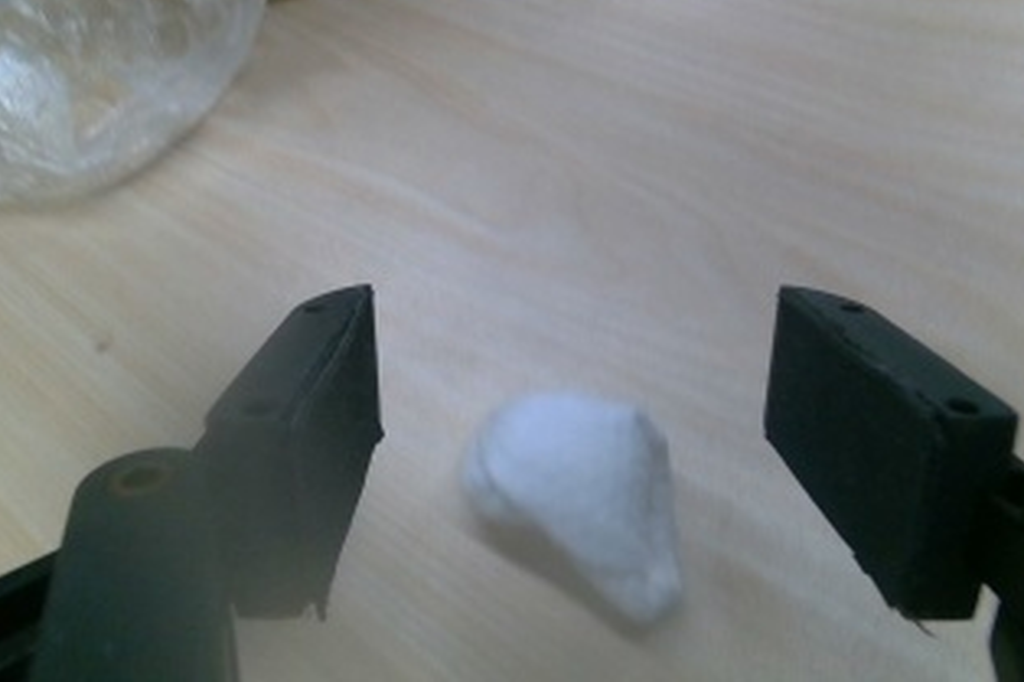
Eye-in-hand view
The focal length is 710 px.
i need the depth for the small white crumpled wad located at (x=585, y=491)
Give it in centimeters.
Depth: 12.6 cm.
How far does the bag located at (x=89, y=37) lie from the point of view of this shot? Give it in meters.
Approximately 0.240 m.
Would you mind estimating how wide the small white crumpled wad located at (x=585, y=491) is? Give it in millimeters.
43 mm wide.
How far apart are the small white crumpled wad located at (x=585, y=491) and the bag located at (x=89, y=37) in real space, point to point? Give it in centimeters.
Somewhere around 22.9 cm.
